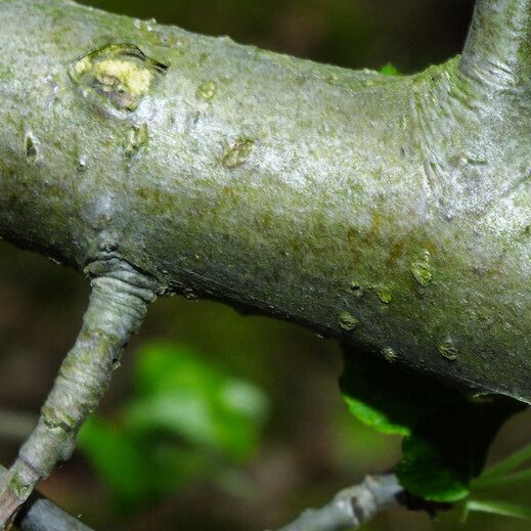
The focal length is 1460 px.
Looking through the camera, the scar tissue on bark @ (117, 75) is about 0.22 m away.
